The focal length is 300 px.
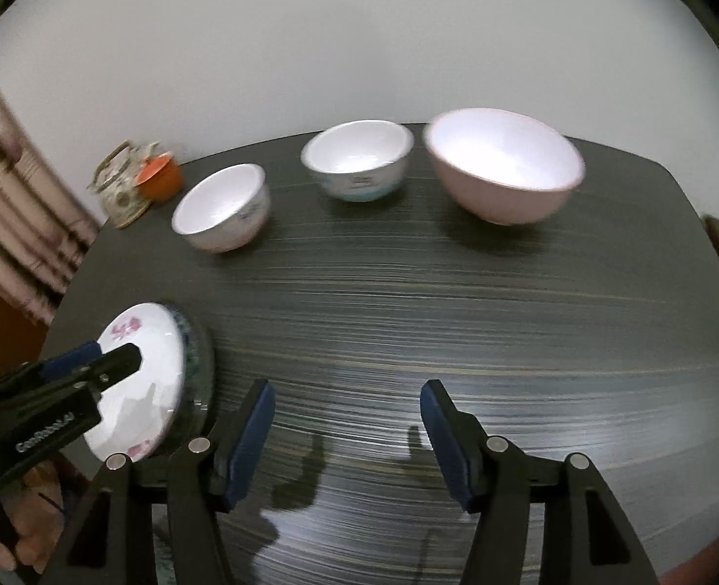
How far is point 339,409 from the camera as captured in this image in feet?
0.688

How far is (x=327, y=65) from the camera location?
0.348m

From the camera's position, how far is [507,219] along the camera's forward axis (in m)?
0.236

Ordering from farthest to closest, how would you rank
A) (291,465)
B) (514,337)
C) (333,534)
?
(514,337) → (291,465) → (333,534)

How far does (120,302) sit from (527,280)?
49.0cm

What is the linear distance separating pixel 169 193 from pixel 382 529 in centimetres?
54.9

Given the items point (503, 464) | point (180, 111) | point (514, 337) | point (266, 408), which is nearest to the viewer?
point (503, 464)

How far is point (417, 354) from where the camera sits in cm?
22.3

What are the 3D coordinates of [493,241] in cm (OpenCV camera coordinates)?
(12.8, -4.9, 26.7)

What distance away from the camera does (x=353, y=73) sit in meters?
0.355

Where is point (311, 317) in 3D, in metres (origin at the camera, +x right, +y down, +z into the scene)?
(-0.041, 0.021, 0.258)

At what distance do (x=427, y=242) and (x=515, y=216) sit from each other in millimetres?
87

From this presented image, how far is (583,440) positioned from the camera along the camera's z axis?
15.9 cm

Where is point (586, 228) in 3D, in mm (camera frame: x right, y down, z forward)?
(248, -73, 258)

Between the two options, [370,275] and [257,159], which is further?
[257,159]

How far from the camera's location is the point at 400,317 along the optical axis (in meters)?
0.242

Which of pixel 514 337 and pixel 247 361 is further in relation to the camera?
pixel 247 361

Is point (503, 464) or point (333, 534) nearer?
point (503, 464)

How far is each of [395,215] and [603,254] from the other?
23.1 centimetres

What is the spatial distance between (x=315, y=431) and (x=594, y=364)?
0.231 meters

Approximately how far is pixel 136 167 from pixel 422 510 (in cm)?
63.7

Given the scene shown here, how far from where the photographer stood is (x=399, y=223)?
11.76 inches

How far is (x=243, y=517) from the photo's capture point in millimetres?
171
